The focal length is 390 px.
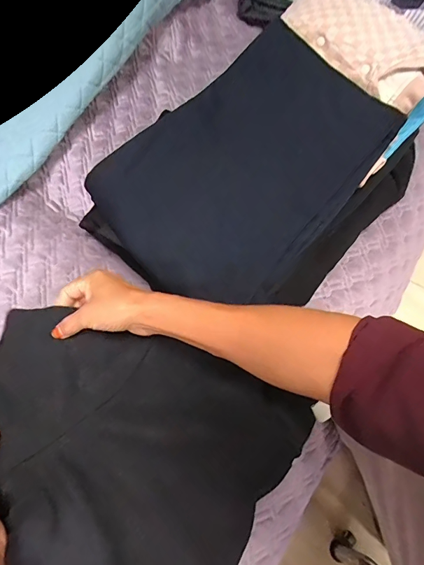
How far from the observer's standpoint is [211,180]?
20.30 inches

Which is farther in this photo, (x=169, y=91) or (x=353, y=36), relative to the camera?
(x=169, y=91)

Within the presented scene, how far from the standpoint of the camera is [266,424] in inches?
16.87

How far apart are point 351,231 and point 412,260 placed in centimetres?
15.2

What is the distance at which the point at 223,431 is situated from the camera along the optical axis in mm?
428

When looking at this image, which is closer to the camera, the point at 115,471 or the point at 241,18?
the point at 115,471

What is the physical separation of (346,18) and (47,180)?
0.511 meters

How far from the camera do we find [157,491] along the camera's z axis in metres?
0.408

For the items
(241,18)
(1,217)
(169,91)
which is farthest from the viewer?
(241,18)

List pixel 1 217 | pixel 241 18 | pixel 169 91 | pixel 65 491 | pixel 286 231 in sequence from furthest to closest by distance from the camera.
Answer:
pixel 241 18 > pixel 169 91 > pixel 1 217 > pixel 286 231 > pixel 65 491

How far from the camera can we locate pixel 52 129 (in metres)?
0.583

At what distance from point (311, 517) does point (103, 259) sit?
25.03 inches

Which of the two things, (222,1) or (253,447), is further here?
(222,1)

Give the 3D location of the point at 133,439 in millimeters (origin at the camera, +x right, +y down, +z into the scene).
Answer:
(-85, 169, 420)

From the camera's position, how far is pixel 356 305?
0.551 meters

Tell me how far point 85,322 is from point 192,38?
650 millimetres

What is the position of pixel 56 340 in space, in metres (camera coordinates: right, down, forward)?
(-0.184, 0.069, 0.460)

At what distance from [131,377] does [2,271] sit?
0.793 feet

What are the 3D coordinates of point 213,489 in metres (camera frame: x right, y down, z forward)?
(0.002, 0.219, 0.412)

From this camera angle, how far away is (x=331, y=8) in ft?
1.861

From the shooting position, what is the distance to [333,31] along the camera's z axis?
542 millimetres

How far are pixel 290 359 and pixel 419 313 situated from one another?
75.0 centimetres

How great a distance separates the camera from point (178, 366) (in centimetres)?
45.2
